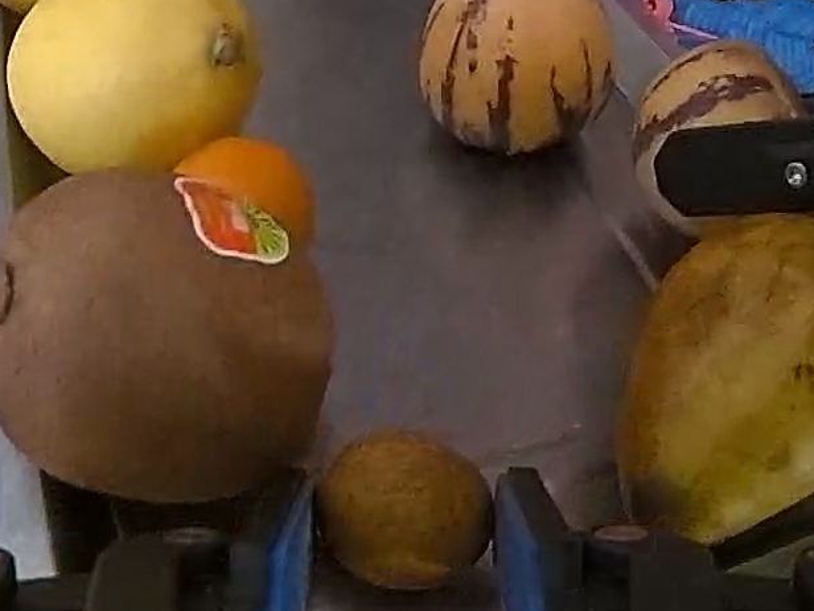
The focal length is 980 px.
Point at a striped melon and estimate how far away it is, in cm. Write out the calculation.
Position in the image: (516, 48)
Endpoints: (423, 31), (615, 75)
Span in the image = sqrt((615 - 423)**2 + (75 - 31)**2) = 197 px
Physical span ~ 5.0 cm
Depth = focal length * physical span / span in the image = 980 * 5.0 / 197 = 24.9 cm
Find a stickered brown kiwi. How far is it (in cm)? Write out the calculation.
Position in the image: (152, 339)
Endpoints: (113, 497), (187, 216)
Span in the image = sqrt((187 - 113)**2 + (497 - 216)**2) = 291 px
Physical span ~ 4.6 cm
Depth = focal length * physical span / span in the image = 980 * 4.6 / 291 = 15.5 cm
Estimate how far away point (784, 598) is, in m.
0.096
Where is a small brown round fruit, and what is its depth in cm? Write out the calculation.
Position in the image: (403, 511)
Endpoints: (405, 430), (405, 591)
Span in the image = 591 - 430 = 161 px
Physical span ~ 2.6 cm
Depth = focal length * physical span / span in the image = 980 * 2.6 / 161 = 15.8 cm
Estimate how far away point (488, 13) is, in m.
0.232
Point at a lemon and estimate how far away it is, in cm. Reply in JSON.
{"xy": [132, 61], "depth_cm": 19.6}
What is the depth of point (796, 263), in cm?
16.4
